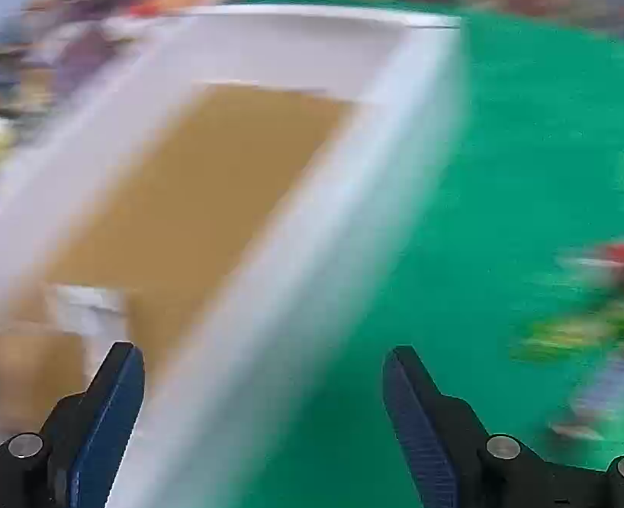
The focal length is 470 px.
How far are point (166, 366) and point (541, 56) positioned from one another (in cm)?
46.0

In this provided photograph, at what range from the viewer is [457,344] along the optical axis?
28.2 cm

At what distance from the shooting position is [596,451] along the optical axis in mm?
220

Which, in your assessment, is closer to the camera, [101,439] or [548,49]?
[101,439]

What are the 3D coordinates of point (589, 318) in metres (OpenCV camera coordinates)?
(0.182, 0.043, 0.268)

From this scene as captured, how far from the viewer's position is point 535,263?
300 millimetres

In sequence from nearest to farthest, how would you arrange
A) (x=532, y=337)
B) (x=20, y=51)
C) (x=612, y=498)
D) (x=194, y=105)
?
(x=612, y=498) < (x=532, y=337) < (x=194, y=105) < (x=20, y=51)

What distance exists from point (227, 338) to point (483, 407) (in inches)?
6.04

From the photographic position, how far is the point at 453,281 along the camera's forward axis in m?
0.308

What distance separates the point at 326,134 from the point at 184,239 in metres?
0.160

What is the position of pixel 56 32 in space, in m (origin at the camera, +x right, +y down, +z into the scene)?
(-0.478, -0.421, 0.728)

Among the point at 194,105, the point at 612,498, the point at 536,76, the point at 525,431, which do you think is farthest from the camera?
the point at 194,105

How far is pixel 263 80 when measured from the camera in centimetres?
49.0

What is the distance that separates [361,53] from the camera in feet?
1.276

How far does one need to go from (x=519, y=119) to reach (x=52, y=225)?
470 mm

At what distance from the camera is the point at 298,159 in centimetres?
41.4

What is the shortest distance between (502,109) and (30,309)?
475mm

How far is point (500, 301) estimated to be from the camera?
11.48 inches

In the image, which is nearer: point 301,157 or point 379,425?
point 379,425

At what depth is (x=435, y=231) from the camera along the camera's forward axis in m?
0.335

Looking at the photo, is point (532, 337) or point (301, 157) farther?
point (301, 157)

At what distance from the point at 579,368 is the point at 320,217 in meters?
0.186

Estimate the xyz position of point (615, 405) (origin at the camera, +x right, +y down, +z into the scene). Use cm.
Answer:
(18.6, 9.2, 23.1)
